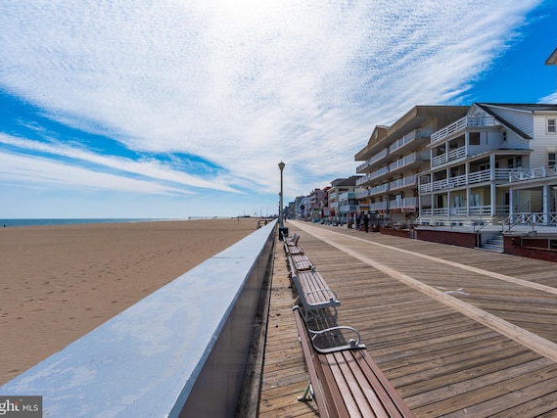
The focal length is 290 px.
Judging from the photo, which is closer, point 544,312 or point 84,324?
point 544,312

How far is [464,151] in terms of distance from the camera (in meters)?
23.2

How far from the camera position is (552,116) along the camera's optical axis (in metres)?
20.9

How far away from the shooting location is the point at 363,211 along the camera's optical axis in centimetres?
4585

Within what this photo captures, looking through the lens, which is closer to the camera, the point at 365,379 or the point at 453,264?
the point at 365,379

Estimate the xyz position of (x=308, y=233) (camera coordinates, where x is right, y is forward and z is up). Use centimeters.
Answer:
(292, 2735, -235)

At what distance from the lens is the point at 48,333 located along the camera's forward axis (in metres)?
5.80

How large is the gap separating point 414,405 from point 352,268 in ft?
21.3

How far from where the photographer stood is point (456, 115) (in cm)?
2830

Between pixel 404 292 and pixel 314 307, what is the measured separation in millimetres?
3148

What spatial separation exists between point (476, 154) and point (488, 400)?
2505cm

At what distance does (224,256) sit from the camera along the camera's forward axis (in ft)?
15.1

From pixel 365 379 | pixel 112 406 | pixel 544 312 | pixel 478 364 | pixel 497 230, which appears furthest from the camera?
pixel 497 230

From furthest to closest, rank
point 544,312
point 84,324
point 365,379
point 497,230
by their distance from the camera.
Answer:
point 497,230 > point 84,324 > point 544,312 > point 365,379

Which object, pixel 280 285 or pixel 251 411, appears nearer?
pixel 251 411

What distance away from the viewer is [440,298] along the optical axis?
5.62 meters

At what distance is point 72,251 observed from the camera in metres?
19.4

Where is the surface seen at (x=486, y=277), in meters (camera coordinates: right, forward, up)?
(5.47, 7.40, -1.81)

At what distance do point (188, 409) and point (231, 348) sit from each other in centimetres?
116

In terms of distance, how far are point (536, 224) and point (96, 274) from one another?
2285 centimetres

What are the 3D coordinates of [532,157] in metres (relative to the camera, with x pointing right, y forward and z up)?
(18.54, 20.41, 3.78)

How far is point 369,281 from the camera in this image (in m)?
7.23

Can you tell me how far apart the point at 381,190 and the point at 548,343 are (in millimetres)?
38352
